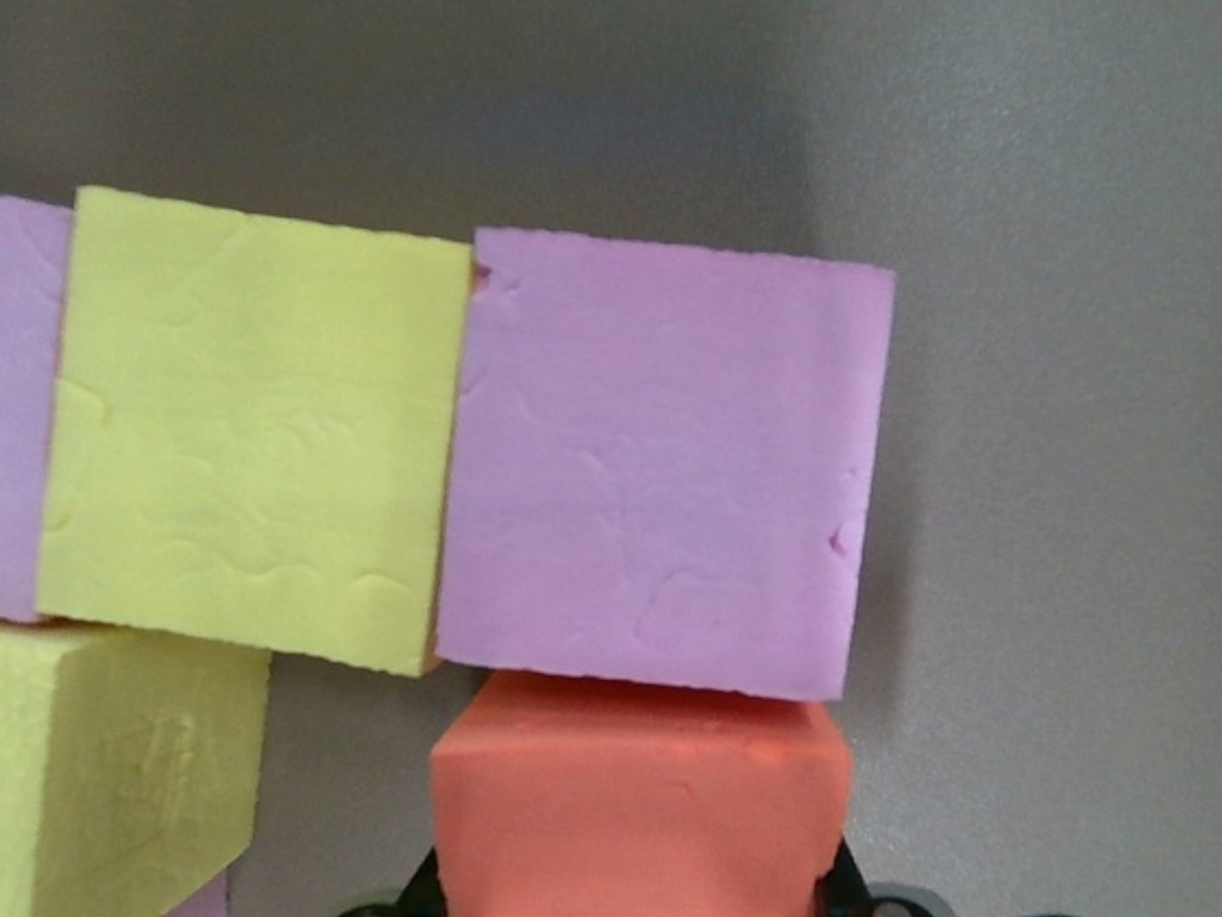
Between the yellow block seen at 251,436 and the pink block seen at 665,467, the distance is 60 millimeters.
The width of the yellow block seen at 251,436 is 58 millimeters.
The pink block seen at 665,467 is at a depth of 120 millimeters.
